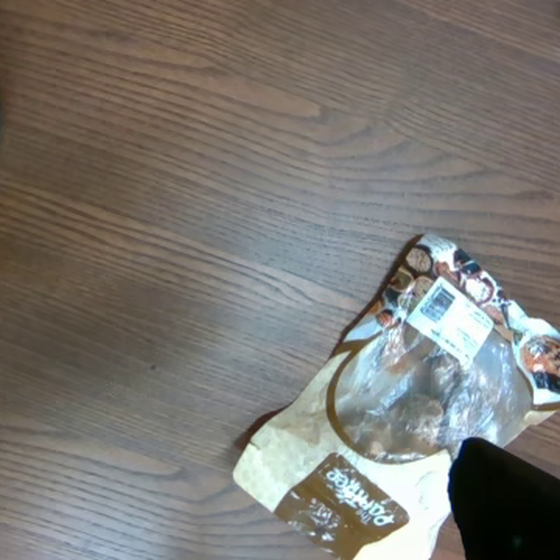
**Question:** Grasp planning: width of the white label at 448,318 in inches?
**Answer:** 1.9 inches

**Question:** how far away is the tan snack pouch at 448,371 from the camera in this shot
In inches, please.
**Answer:** 13.6 inches

**Question:** Find the depth of the white label at 448,318. In inches, please.
**Answer:** 13.7 inches

